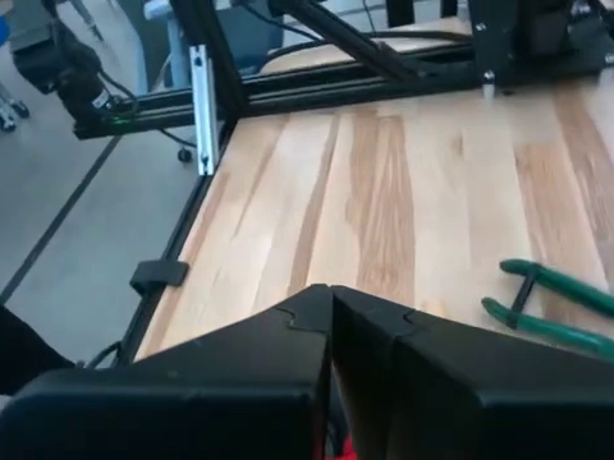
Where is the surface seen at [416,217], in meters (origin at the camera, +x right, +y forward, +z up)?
(0.097, 0.376, 0.011)

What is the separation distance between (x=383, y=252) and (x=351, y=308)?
0.281 metres

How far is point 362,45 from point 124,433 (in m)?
0.487

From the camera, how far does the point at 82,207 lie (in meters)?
1.961

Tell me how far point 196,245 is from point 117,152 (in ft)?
6.751

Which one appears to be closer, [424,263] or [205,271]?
[424,263]

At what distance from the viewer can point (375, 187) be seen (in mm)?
414

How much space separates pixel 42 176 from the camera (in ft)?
7.370

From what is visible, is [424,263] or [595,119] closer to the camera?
[424,263]

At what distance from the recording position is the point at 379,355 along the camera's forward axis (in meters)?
0.072

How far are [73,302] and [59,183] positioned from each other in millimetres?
896

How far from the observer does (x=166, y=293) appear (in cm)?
39.2

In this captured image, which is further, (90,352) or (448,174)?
(90,352)

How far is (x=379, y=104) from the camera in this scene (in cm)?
50.2

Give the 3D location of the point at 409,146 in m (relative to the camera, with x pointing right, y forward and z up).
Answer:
(0.107, 0.441, 0.088)

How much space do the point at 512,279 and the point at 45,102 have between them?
346.6 centimetres

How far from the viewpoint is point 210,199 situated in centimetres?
46.7

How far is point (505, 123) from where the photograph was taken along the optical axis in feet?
1.399

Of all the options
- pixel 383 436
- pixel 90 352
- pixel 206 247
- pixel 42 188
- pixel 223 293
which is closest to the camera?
pixel 383 436

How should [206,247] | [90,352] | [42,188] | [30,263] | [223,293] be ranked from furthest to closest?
[42,188], [30,263], [90,352], [206,247], [223,293]

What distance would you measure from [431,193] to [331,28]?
21.5cm

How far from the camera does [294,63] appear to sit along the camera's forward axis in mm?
606

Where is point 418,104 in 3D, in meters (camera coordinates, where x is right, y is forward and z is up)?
(0.128, 0.482, 0.144)
